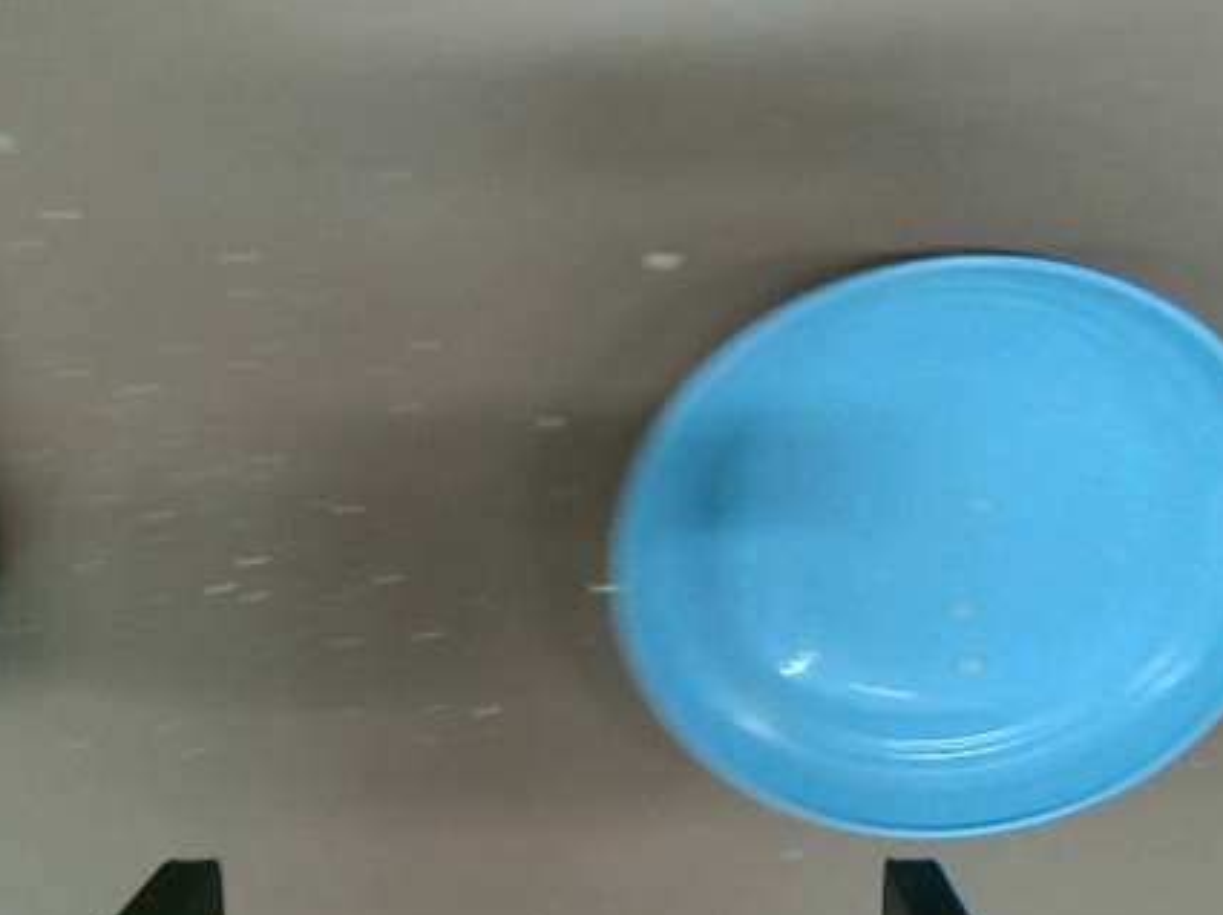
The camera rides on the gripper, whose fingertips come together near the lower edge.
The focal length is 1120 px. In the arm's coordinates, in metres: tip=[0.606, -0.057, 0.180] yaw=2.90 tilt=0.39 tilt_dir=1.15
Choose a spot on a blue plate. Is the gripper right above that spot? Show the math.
Blue plate: pixel (959, 527)
Spot straight below the gripper: (637, 375)
Error right in the image ≈ 0.100 m
Error up in the image ≈ -0.046 m
Image right, in the arm's axes = (cos(yaw), sin(yaw)) = (cos(2.90), sin(2.90)) = (-0.971, 0.239)
Image up, in the arm's axes = (-sin(yaw), cos(yaw)) = (-0.239, -0.971)
Move = error right * image right + error up * image up = 0.100 * (-0.971, 0.239) + (-0.046) * (-0.239, -0.971) = (-0.086, 0.069) m
Target = tip + move = (0.606, -0.057) + (-0.086, 0.069) = (0.520, 0.012) m
Distance to move = sqrt((-0.086)^2 + 0.069^2) = 0.110 m
Lined up (within 0.02 m)? 0.110 >= 0.02, so no
